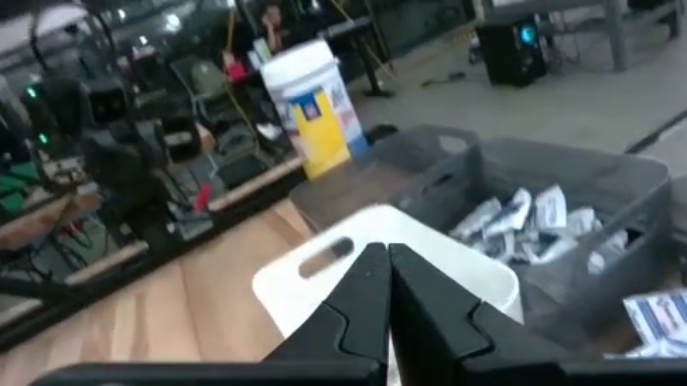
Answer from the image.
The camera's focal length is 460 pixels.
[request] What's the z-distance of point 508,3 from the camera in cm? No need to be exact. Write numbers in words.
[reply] Three hundred fifty-nine centimetres.
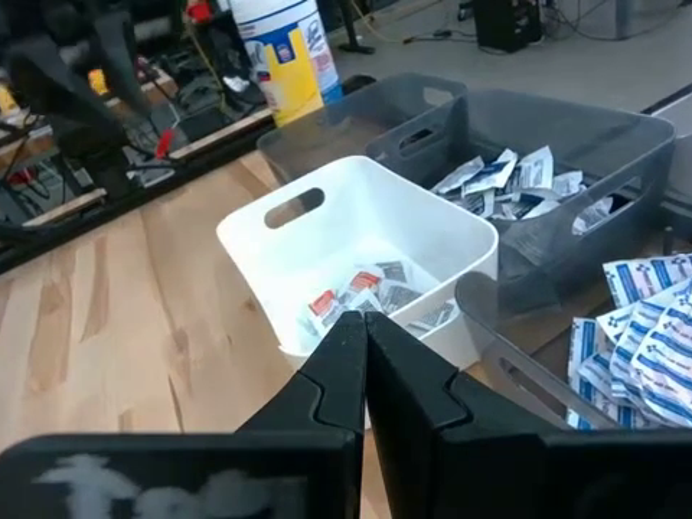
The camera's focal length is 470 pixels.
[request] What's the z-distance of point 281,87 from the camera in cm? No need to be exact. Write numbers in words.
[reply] Sixty-two centimetres.
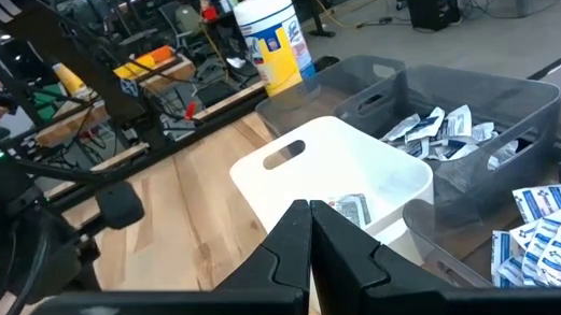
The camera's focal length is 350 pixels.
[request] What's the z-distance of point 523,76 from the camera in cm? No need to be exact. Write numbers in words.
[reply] Two hundred nine centimetres.
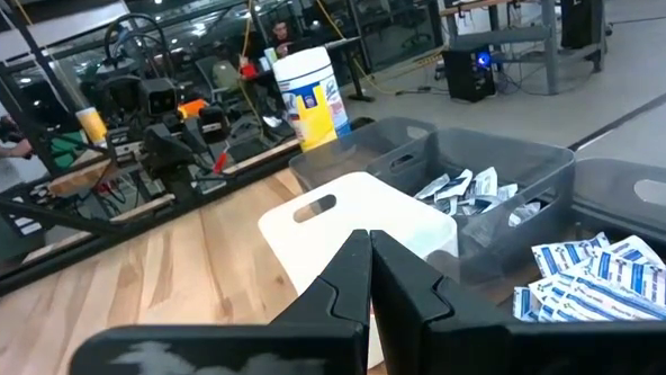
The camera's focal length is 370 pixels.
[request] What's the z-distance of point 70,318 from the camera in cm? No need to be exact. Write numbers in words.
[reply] Fifty-one centimetres.
